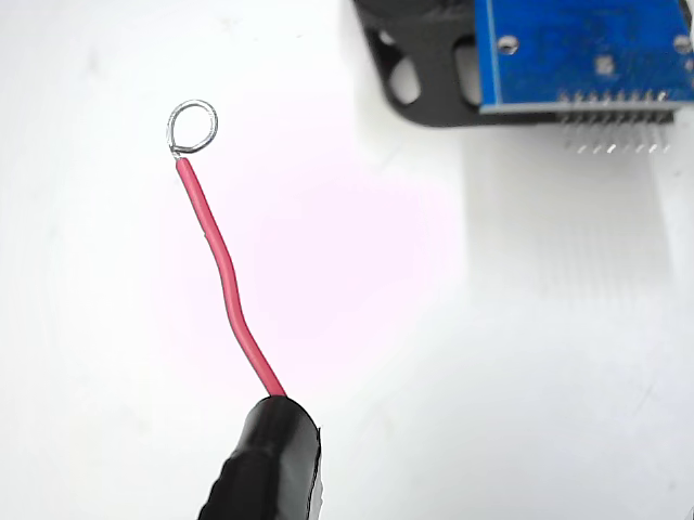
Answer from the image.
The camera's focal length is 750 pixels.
- Which object lies further away from the lens, point (x=382, y=63) or the board at (x=585, y=54)?
- point (x=382, y=63)
- If I'm looking through this camera, how far away is point (x=387, y=389)?
- 0.301 m
- What's the depth of point (x=656, y=459) in this frame?
- 0.262 m
- Estimate depth: point (x=278, y=161).
- 0.364 m
- Quick one: point (x=139, y=244) or point (x=301, y=366), which is farther out from the camera?
- point (x=139, y=244)
- how far between point (x=387, y=389) and the board at (x=585, y=54)
- 0.154 m
- Along the viewing direction, how far away is point (x=268, y=66)?
- 0.397 m
